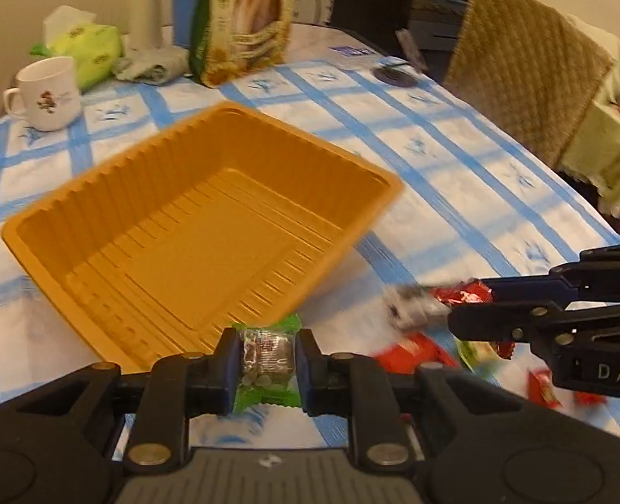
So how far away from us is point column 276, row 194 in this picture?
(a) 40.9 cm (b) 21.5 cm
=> (a) 40.9 cm
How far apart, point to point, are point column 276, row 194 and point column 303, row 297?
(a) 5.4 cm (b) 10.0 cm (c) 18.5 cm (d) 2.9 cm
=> (c) 18.5 cm
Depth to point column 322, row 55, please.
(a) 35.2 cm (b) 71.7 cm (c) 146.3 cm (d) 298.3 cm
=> (b) 71.7 cm
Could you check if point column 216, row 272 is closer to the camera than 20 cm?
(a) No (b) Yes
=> (a) No
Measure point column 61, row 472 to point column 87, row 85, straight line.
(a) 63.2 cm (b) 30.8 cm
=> (a) 63.2 cm
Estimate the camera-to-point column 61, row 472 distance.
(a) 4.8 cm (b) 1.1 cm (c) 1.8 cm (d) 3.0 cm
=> (a) 4.8 cm
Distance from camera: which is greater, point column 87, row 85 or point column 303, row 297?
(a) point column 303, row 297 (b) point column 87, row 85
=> (b) point column 87, row 85
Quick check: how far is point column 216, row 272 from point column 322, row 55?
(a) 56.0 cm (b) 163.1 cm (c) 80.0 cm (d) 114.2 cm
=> (a) 56.0 cm
